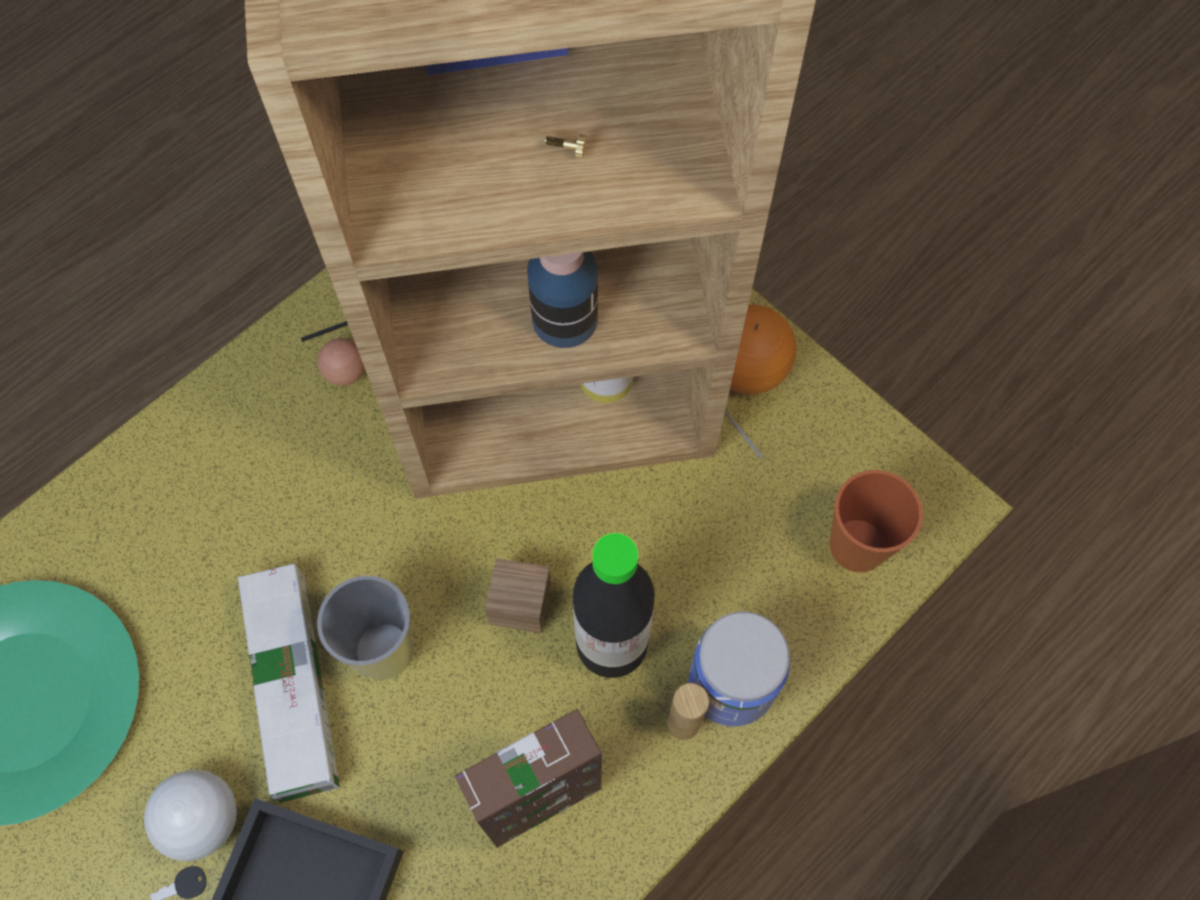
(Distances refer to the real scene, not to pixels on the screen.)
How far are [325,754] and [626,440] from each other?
14.27 inches

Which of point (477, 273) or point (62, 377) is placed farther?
point (62, 377)

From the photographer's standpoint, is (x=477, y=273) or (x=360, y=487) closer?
(x=477, y=273)

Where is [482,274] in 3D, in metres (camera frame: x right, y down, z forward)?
(-0.090, -0.134, 0.937)

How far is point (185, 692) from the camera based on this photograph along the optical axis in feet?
3.306

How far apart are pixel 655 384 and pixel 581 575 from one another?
0.870 feet

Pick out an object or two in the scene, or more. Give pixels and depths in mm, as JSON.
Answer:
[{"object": "jar", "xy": [740, 667], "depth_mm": 913}, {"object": "bolt", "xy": [569, 144], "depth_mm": 754}]

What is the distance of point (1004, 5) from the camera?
7.280ft

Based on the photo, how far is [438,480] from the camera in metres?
1.065

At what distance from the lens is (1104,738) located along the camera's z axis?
170.2cm

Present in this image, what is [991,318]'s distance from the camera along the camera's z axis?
196.4 cm

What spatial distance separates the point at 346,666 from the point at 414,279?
1.069 feet

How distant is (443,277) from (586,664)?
1.090 feet

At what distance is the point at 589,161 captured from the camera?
0.760 metres

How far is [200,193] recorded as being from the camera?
2.058m

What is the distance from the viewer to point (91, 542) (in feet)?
3.473

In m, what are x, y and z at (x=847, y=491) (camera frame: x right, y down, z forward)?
(0.201, 0.034, 1.001)

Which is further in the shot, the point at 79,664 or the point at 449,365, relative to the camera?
the point at 79,664
